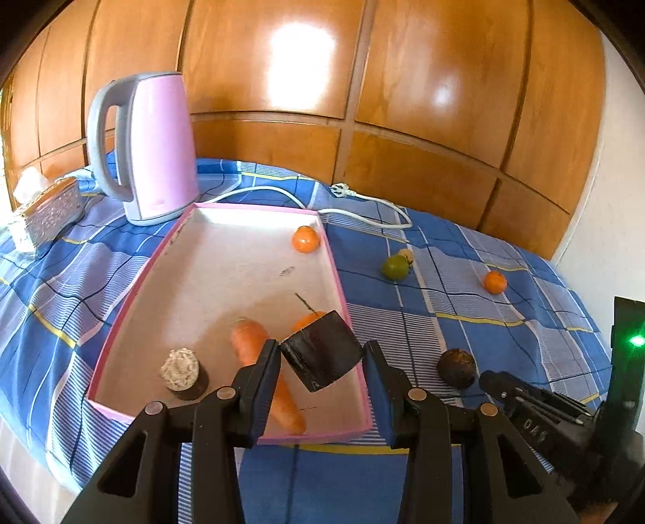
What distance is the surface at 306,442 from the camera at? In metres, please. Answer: About 0.125 m
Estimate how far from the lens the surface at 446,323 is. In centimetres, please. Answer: About 25.7 cm
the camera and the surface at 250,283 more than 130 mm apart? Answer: Yes
